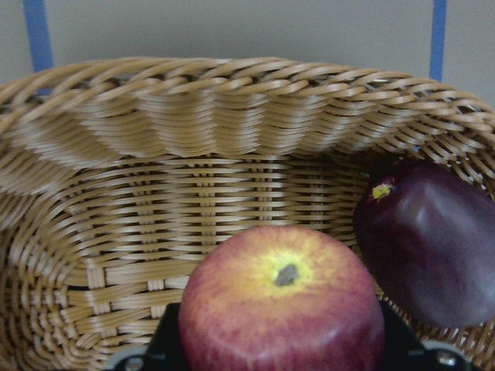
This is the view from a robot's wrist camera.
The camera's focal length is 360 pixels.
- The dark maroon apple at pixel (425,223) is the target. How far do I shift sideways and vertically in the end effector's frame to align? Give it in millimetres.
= right by 77 / up by 37
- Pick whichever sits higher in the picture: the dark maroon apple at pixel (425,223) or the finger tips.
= the dark maroon apple at pixel (425,223)
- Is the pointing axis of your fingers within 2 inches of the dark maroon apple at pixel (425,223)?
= nope
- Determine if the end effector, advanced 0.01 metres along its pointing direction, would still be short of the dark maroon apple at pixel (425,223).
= yep
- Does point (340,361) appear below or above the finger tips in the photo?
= below
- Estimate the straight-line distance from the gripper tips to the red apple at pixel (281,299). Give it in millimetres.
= 39
